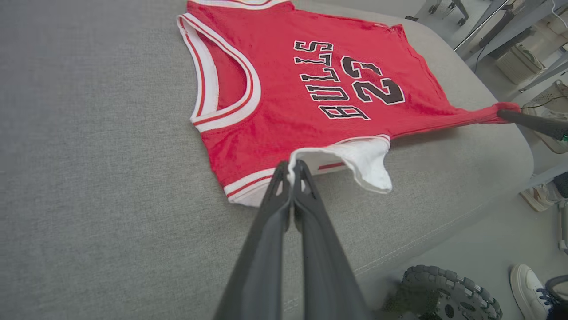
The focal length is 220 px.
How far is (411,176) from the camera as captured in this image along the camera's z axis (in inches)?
11.49

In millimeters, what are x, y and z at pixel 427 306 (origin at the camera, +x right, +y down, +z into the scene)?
(330, 350, 476)

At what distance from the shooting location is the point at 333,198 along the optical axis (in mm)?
239

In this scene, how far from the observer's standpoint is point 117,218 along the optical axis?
170 millimetres

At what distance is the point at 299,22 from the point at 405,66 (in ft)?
0.70

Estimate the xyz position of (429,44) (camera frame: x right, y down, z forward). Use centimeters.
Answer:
(36.1, -26.9, 52.4)

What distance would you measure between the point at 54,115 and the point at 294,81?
25.0cm

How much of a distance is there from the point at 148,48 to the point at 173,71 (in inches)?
1.76

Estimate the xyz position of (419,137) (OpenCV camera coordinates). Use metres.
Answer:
(0.208, -0.024, 0.328)

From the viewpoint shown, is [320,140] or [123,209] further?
[320,140]

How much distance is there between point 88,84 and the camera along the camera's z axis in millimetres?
206

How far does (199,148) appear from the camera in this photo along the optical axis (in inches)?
8.38

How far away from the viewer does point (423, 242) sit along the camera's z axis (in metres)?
0.26

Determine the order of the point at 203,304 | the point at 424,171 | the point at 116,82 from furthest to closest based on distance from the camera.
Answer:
the point at 424,171, the point at 116,82, the point at 203,304

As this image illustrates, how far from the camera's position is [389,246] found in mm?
245

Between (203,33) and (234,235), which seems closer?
(234,235)

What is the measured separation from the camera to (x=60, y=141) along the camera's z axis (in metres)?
0.18

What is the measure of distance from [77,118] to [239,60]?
0.18 meters

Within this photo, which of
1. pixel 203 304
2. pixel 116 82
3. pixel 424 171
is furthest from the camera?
pixel 424 171

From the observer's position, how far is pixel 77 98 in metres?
0.20

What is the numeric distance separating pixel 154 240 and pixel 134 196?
1.59 inches

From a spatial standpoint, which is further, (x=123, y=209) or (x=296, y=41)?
(x=296, y=41)

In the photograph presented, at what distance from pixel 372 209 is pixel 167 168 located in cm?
22.4
